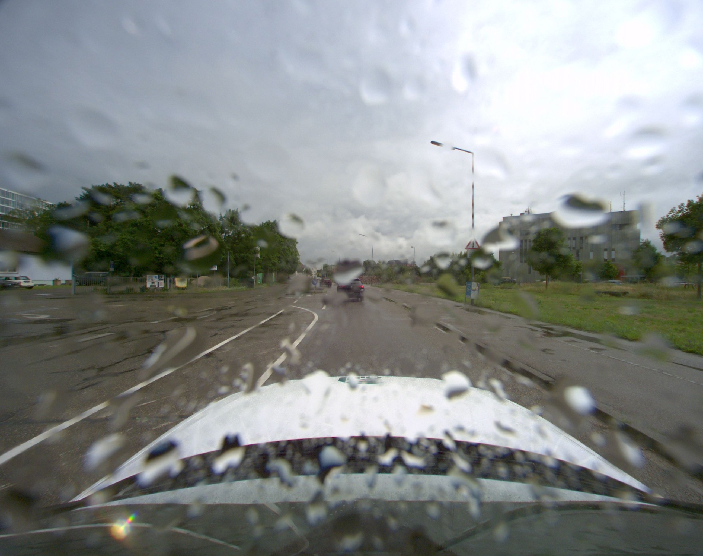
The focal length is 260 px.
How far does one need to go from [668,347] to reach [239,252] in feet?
108

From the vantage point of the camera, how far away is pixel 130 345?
6.49 meters

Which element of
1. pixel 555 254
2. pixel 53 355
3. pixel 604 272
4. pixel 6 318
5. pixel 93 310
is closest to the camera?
pixel 53 355

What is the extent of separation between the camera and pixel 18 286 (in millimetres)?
25247

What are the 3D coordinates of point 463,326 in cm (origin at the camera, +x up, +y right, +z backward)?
(-147, 319, -785)

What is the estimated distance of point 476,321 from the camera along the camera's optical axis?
352 inches

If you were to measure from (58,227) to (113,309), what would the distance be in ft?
204

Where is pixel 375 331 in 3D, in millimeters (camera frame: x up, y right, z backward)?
(-1569, 558, -7668)

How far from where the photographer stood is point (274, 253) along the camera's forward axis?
42060 millimetres

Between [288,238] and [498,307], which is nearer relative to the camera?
[498,307]

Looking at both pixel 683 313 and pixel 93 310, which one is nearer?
pixel 683 313

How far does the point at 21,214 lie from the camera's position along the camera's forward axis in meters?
62.1

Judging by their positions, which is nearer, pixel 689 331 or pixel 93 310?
pixel 689 331

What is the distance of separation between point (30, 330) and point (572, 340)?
51.1 feet

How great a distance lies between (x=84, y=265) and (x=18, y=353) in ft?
181

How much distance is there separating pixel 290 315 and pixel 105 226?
59844 mm

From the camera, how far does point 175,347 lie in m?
6.09

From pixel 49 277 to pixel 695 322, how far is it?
61129 mm

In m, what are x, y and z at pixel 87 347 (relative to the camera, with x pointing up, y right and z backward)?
(-1.64, -6.31, -6.16)

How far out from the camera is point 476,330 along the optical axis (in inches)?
281

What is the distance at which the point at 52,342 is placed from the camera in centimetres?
675

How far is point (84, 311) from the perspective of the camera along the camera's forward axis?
40.6 feet

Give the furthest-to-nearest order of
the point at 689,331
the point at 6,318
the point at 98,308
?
the point at 98,308 → the point at 6,318 → the point at 689,331
